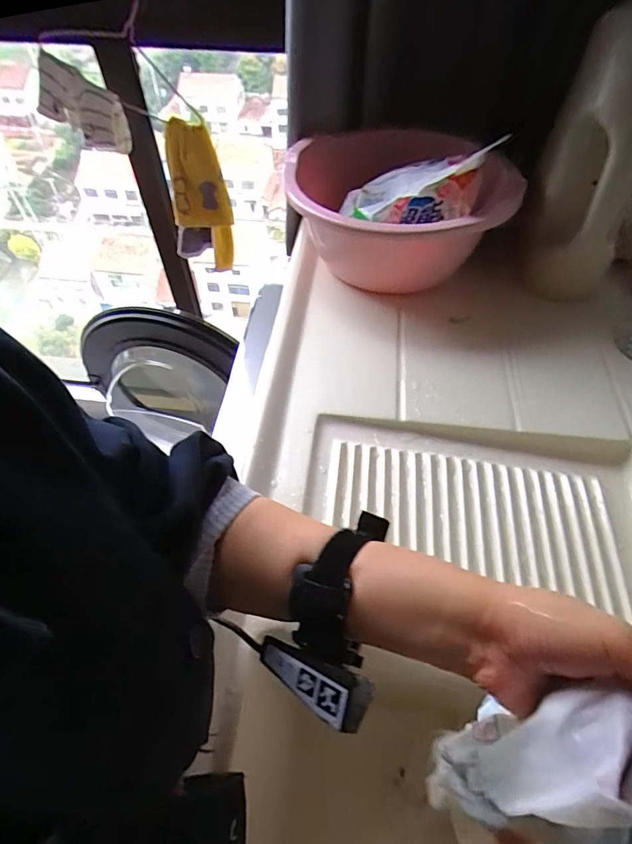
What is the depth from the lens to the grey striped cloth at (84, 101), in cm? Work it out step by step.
Edges: (38, 79), (132, 143)
True size across the view ≈ 20.6 cm
Size in pixels = √((132 − 38)² + (143 − 79)²) = 114 px
Focal length ≈ 440 px
Depth = focal length × true size ÷ size in pixels = 440 × 20.6 ÷ 114 = 79.5 cm
